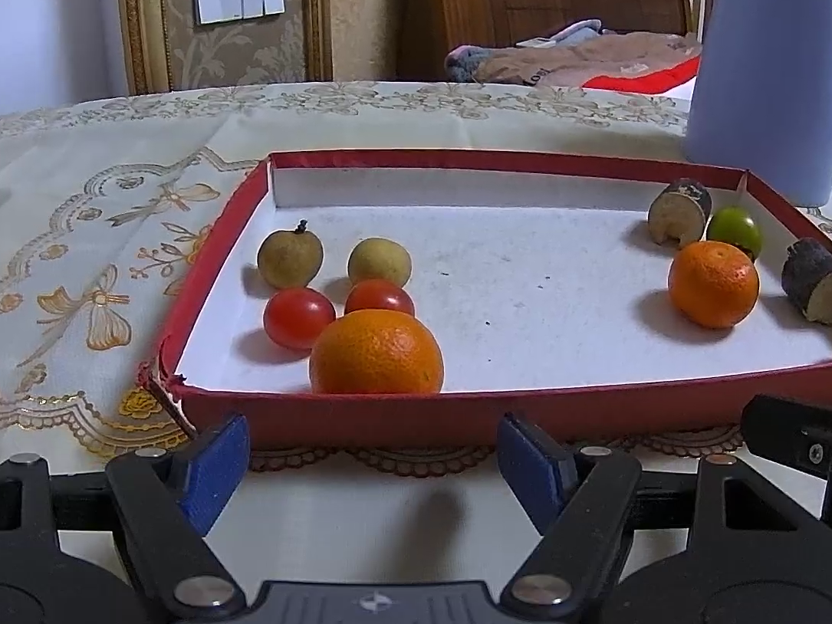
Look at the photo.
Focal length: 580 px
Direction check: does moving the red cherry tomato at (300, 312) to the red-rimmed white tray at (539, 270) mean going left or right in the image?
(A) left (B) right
(B) right

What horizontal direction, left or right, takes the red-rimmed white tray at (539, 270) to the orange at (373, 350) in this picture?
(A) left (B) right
(A) left

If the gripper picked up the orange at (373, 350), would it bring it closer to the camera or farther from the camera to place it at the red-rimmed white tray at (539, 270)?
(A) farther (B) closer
(A) farther

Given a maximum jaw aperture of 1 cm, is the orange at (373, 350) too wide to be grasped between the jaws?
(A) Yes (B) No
(A) Yes

